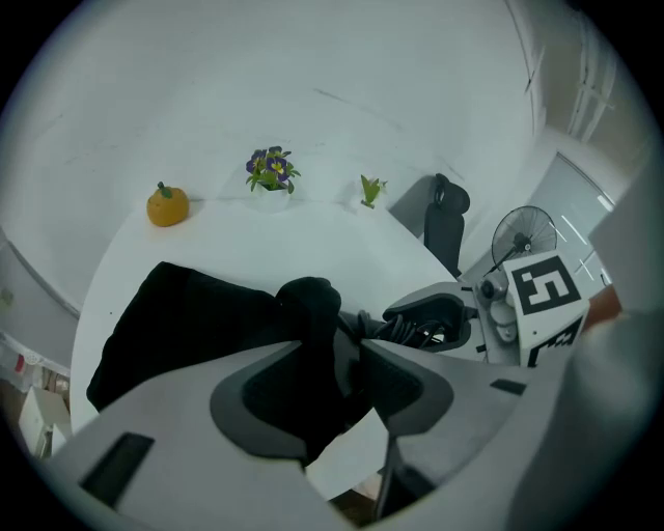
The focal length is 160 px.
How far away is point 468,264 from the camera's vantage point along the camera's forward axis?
1763 millimetres

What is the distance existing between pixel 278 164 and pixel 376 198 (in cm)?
31.9

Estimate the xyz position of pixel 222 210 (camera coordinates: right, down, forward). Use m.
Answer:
(-0.275, -0.137, 0.335)

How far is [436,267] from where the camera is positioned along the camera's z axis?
46.6 centimetres

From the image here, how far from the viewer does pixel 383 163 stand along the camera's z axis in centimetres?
48.4

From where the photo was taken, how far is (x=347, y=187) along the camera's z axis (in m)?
0.508

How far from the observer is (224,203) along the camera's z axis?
1.157ft

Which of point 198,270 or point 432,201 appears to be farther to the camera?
point 432,201

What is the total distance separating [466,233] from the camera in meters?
1.261

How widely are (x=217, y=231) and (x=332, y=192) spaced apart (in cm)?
37.2

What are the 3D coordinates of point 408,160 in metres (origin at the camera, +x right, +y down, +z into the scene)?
(0.296, -0.405, 0.506)

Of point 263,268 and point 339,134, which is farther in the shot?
point 339,134

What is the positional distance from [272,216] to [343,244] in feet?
0.642

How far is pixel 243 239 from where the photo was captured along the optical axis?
0.966 feet

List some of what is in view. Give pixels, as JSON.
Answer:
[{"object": "black cloth bag", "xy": [197, 322]}]

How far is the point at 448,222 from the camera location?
0.653 m

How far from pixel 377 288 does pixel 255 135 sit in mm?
453

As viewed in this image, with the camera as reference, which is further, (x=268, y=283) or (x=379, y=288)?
(x=379, y=288)
